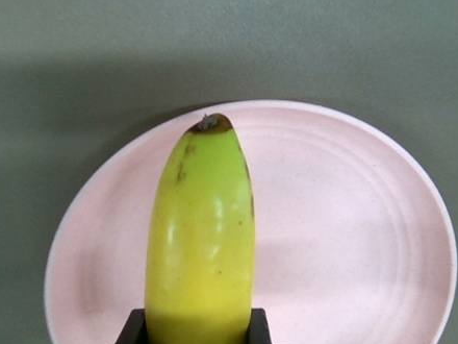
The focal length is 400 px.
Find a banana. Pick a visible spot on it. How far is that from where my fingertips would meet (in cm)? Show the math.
Where the fingertips would meet: pixel (197, 329), depth: about 16.4 cm
Banana: pixel (199, 267), depth: about 12.6 cm
Ahead = object depth - fingertip depth = 12.6 - 16.4 = -3.8 cm
Right of the fingertips: about 0.3 cm
Down from the fingertips: about -3.4 cm
Total distance = sqrt(ahead^2 + right^2 + down^2) = sqrt((-3.8)^2 + 0.3^2 + (-3.4)^2) = 5.1 cm
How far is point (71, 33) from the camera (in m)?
0.170
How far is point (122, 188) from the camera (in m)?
0.184
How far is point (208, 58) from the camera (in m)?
0.177
